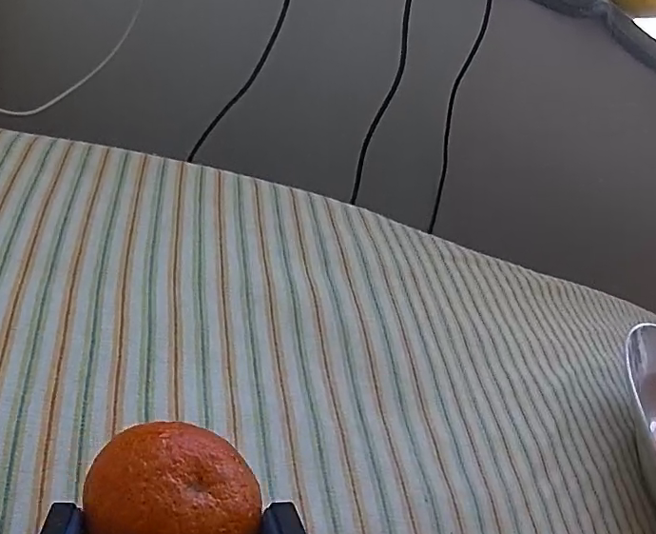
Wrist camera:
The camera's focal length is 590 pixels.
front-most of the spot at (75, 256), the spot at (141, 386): spot at (141, 386)
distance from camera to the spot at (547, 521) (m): 0.195
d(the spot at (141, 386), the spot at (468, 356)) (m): 0.147
